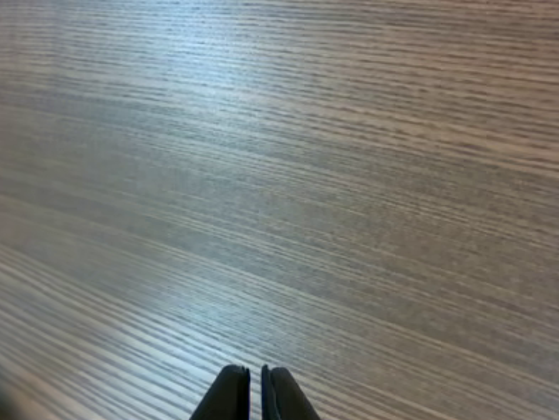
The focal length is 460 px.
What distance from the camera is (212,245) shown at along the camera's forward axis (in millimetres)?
260

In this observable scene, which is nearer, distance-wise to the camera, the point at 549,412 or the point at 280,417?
the point at 280,417

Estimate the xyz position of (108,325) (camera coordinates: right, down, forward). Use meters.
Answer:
(-0.114, 0.077, 0.300)

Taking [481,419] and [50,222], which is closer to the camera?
[481,419]

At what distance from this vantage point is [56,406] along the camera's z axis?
0.33 meters

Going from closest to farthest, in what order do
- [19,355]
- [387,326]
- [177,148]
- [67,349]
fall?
[387,326] < [177,148] < [67,349] < [19,355]

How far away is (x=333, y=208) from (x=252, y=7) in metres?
0.11

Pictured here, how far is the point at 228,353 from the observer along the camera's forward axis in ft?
0.87

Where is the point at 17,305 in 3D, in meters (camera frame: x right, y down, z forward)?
(-0.198, 0.072, 0.336)

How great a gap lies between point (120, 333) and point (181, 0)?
207 mm

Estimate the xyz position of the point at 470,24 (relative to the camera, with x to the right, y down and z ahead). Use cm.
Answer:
(7.9, -7.7, 19.6)

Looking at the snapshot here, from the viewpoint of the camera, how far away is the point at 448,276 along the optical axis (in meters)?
0.21

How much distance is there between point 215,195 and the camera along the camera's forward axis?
0.26 m

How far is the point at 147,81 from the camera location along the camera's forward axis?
0.865ft

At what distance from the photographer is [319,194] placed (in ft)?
0.76

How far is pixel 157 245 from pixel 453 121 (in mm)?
175

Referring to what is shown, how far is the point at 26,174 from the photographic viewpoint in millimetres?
313

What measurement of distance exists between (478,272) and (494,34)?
0.10 m

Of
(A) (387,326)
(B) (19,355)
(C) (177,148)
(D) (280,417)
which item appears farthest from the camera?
(B) (19,355)

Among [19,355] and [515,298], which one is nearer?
[515,298]

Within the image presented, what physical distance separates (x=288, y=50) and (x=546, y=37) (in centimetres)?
11.0

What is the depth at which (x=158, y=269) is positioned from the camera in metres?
0.28

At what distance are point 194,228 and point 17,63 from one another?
0.571ft
